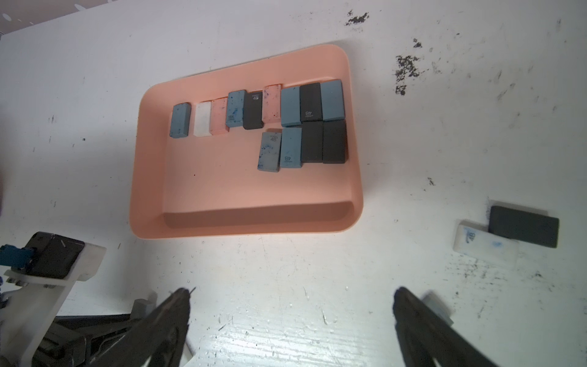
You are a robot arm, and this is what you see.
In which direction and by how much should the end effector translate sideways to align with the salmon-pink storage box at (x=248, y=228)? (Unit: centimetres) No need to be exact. Left by 5 cm.
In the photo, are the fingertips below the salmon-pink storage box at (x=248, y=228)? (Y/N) Y.
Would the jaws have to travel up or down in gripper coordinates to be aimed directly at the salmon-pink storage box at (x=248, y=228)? Down.
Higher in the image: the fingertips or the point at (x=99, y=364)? The fingertips.
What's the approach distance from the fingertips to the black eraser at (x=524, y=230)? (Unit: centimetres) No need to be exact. Around 9 cm.
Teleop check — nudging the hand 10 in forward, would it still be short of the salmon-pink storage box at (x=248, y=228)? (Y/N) N.
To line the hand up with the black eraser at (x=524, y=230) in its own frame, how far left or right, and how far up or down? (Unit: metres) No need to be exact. Right by 0.21 m and down by 0.03 m.
